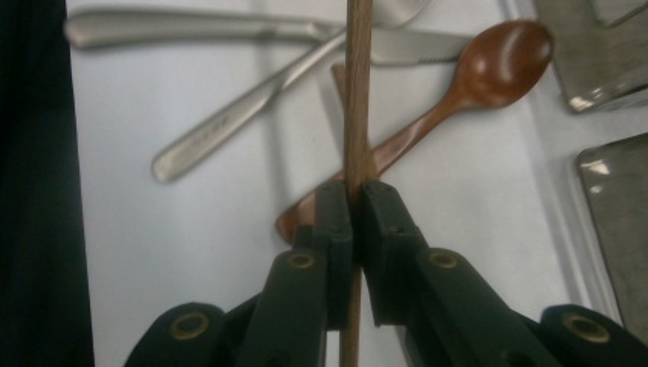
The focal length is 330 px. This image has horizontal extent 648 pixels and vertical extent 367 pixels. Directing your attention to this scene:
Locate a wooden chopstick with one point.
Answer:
(355,92)

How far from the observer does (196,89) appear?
5.92 inches

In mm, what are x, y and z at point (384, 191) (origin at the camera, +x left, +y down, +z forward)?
(-17, 2, 93)

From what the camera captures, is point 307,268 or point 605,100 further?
point 605,100

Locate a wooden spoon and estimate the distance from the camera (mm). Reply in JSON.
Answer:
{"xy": [489, 61], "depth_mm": 171}

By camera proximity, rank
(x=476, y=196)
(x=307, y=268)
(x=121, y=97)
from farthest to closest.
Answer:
(x=476, y=196) → (x=121, y=97) → (x=307, y=268)

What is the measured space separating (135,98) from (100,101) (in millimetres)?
14

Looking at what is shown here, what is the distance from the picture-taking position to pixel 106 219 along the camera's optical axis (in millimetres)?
132

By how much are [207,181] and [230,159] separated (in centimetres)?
1.4

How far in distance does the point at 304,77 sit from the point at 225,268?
96mm

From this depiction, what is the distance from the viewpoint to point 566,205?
0.608 ft

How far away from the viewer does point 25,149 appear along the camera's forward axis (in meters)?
0.15

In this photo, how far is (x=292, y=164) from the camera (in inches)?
6.08

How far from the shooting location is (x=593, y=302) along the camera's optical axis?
6.99 inches

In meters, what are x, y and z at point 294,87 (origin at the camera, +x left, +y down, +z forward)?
(0.014, -0.046, 0.161)

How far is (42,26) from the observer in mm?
136

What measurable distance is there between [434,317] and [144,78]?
0.489ft

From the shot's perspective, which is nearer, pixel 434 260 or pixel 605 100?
pixel 434 260

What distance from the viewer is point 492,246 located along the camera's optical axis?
17.0cm
